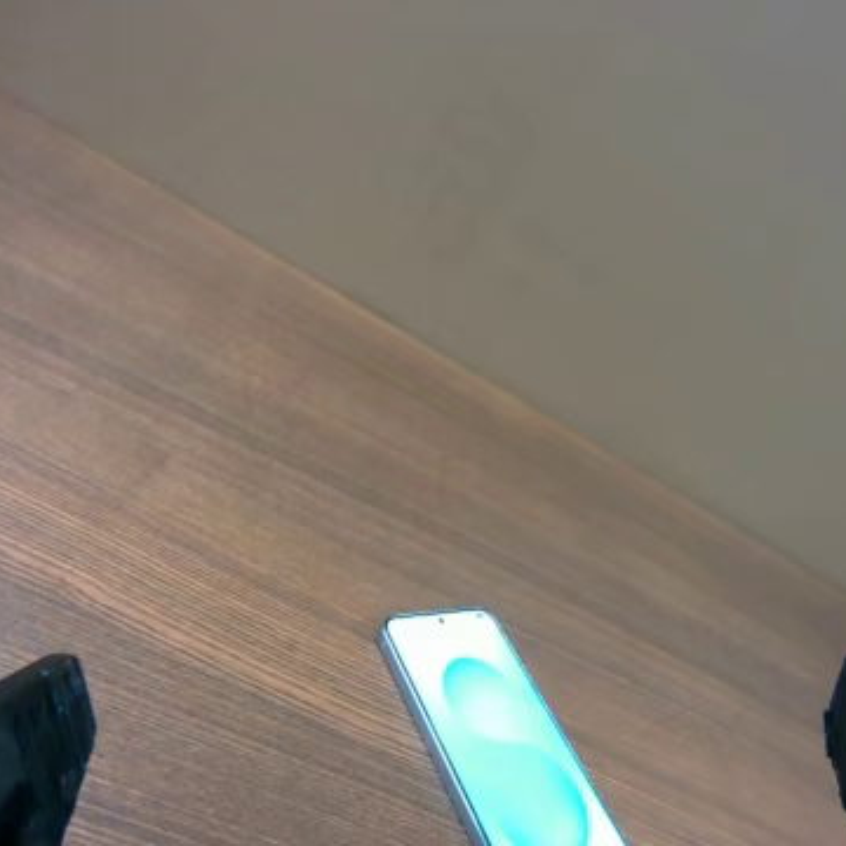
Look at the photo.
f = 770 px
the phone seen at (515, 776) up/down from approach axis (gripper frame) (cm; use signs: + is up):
-19.8
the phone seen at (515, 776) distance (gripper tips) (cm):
24.9
